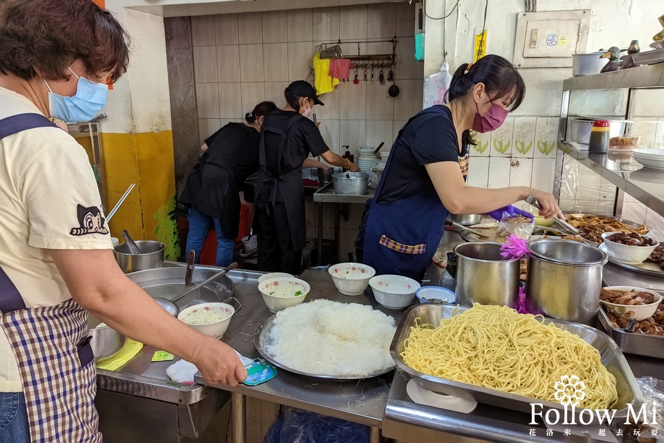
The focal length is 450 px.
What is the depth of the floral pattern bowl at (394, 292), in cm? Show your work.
Edge pixels: (368, 284), (420, 284)
Real span ~ 21.0 cm
Span in pixels = 420 - 368 = 52 px
Distance = focal length * real span / span in pixels = 450 * 21.0 / 52 = 181.7 cm
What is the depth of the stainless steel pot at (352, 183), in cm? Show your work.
Edge pixels: (333, 182), (368, 182)
Real span ~ 30.6 cm
Span in pixels = 368 - 333 = 35 px
Distance = focal length * real span / span in pixels = 450 * 30.6 / 35 = 393.4 cm
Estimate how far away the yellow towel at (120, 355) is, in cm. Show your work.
Edge pixels: (102, 369), (138, 342)
Real span ~ 15.5 cm
Span in pixels = sqrt((138 - 102)**2 + (369 - 342)**2) = 45 px
Distance = focal length * real span / span in pixels = 450 * 15.5 / 45 = 155.0 cm
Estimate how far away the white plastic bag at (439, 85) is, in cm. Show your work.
Edge pixels: (444, 61), (441, 103)
Real span ~ 29.6 cm
Span in pixels = sqrt((444 - 441)**2 + (103 - 61)**2) = 42 px
Distance = focal length * real span / span in pixels = 450 * 29.6 / 42 = 317.1 cm
